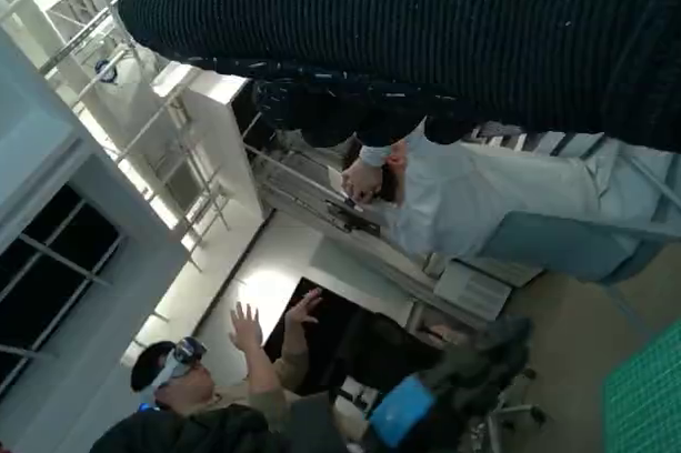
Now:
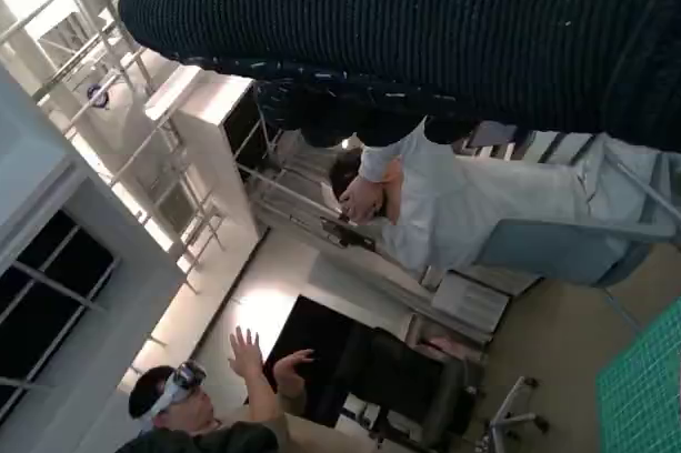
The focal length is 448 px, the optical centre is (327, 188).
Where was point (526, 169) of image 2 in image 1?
[535, 160]
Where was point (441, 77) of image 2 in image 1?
on the gripper
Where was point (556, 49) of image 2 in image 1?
on the gripper
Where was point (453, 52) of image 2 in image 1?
on the gripper
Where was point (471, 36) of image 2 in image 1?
on the gripper
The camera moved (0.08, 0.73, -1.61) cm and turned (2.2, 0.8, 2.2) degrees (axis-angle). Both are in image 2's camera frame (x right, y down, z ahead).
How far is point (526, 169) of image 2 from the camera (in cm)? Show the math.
Same point in image 1: (535, 160)
Lens distortion: small
With the camera's turn undone = (535, 160) rotated by (-2.2, -0.8, -2.2) degrees = (526, 170)
Parallax in y = 170 - 169 = 1 px, too small to triangulate
Depth by eye ~ 121.0 cm
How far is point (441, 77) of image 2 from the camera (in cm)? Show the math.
Same point in image 1: it moves with the camera, so can't triangulate
Depth by eye ~ 7.0 cm
